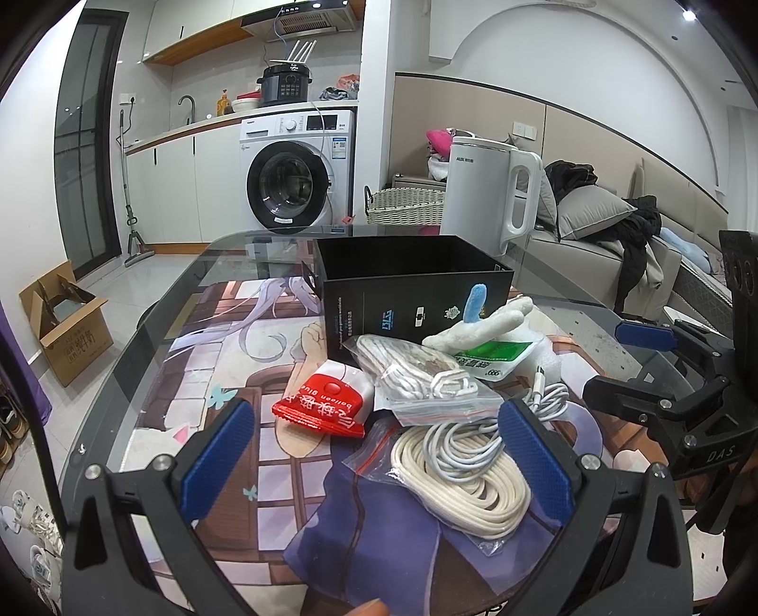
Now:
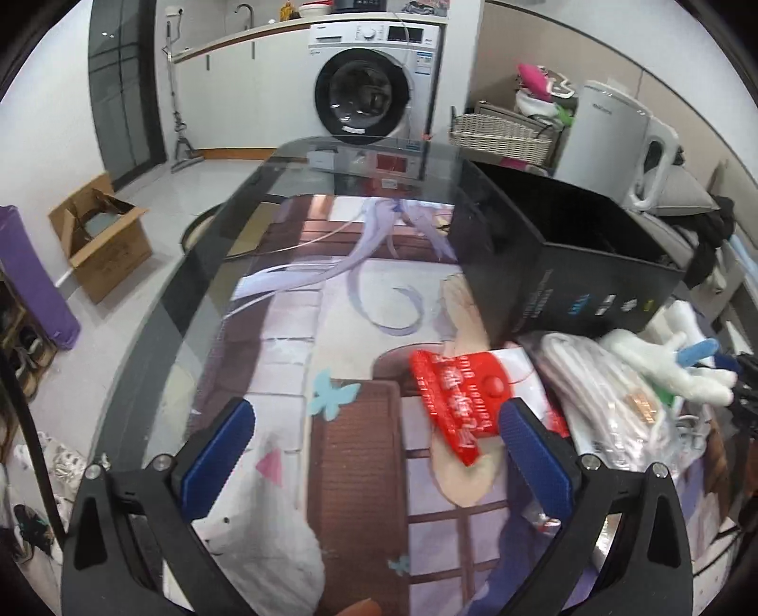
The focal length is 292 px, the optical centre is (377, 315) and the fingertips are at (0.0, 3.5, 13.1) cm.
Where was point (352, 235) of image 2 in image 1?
[248, 307]
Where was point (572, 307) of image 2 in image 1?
[383, 323]
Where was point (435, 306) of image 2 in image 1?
[294, 343]
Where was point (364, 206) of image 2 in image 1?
[261, 286]
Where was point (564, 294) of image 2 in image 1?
[371, 315]
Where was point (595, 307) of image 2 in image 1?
[413, 320]
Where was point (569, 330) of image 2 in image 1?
[385, 335]
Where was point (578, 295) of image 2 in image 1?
[382, 313]
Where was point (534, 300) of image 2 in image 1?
[340, 321]
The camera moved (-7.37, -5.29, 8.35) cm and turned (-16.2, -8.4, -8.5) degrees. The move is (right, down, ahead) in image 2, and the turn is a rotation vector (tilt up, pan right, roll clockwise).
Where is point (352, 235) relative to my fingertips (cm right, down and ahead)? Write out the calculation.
Match in image 1: (248, 307)
Lens distortion: too large to triangulate
Depth ≈ 23.5 cm
Right of the camera ≈ -2.1 cm
Down from the camera ≈ -6.6 cm
From the fingertips = (right, down, depth) − fingertips = (-2.1, -6.6, 23.5) − (0.0, 3.5, 13.1) = (-2.1, -10.1, 10.4) cm
Between the fingers? no
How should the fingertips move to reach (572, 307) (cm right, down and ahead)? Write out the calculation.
Match in image 1: (383, 323)
Lens distortion: too large to triangulate
Depth ≈ 14.5 cm
Right of the camera ≈ 11.6 cm
Down from the camera ≈ -0.4 cm
From the fingertips = (right, down, depth) − fingertips = (11.6, -0.4, 14.5) − (0.0, 3.5, 13.1) = (11.6, -3.9, 1.4) cm
Between the fingers? no
